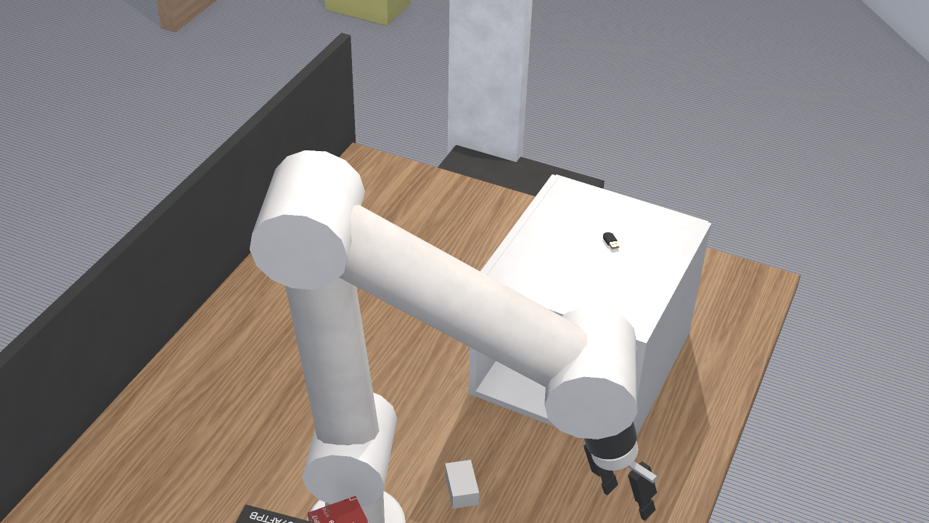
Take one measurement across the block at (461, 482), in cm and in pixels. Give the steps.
True span ≈ 6.5 cm
Opposite edges: (457, 462), (466, 505)
Span in pixels = √((466 − 457)² + (505 − 462)²) = 44 px
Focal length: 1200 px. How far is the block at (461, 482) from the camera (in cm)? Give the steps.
Depth = focal length × true span / span in pixels = 1200 × 6.5 / 44 = 177.3 cm
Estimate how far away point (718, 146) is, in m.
4.02
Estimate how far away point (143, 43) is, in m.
4.43
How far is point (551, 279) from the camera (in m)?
1.75
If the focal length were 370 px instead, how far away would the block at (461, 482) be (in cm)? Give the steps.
Depth = focal length × true span / span in pixels = 370 × 6.5 / 44 = 54.7 cm
